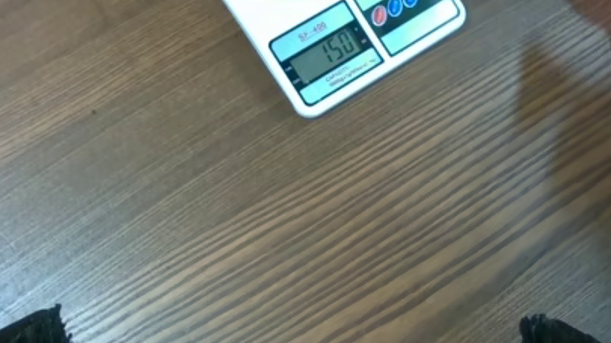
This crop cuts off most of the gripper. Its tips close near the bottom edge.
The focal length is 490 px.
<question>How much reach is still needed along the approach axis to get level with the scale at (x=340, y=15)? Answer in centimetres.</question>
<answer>29.5 centimetres.</answer>
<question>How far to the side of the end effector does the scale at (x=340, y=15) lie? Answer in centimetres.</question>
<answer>Right: 2.4 centimetres.</answer>
